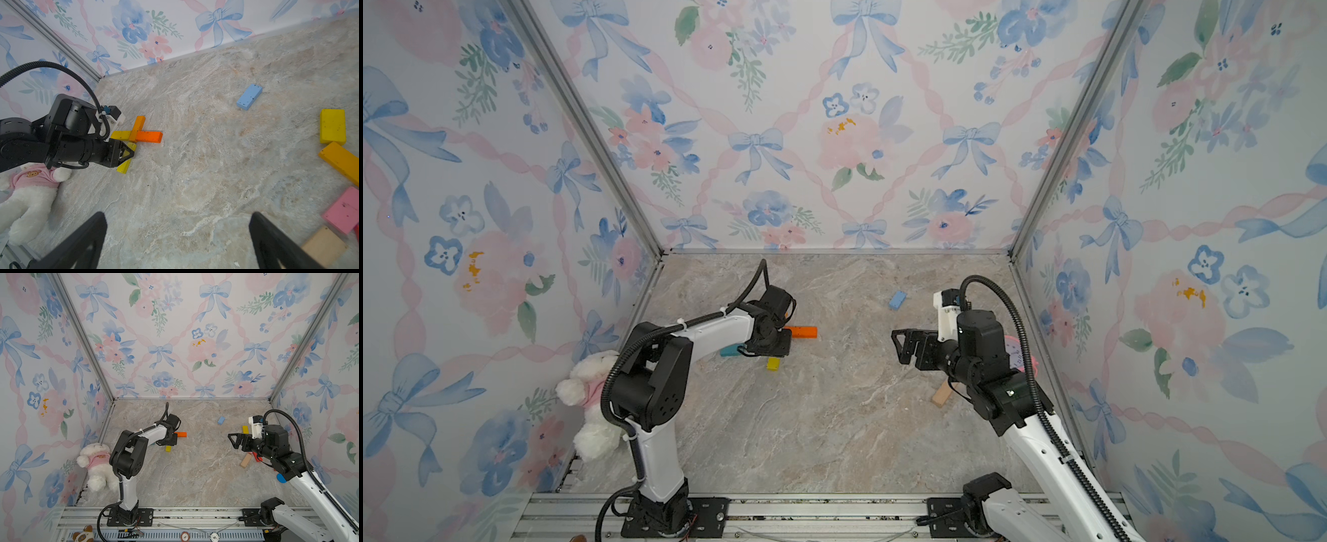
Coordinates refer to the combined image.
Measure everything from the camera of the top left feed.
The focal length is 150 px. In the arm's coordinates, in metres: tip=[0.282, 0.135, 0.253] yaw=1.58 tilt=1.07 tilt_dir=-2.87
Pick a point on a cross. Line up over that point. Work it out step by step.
Cross: pixel (136, 134)
Where the gripper would land: (234, 228)
Offset right in the image ≈ -0.257 m
Offset up in the image ≈ 0.244 m
Image right, in the arm's axes = (cos(yaw), sin(yaw)) = (cos(1.58), sin(1.58)) = (-0.009, 1.000)
Image up, in the arm's axes = (-sin(yaw), cos(yaw)) = (-1.000, -0.009)
Move = offset right × image right + offset up × image up = -0.257 × (-0.009, 1.000) + 0.244 × (-1.000, -0.009) = (-0.242, -0.259) m
Target = tip + move = (0.282, 0.135) + (-0.242, -0.259) = (0.040, -0.124) m
Distance to move = √((-0.242)² + (-0.259)²) = 0.354 m
Already lined up (within 0.02 m)? 0.354 ≥ 0.02, so no
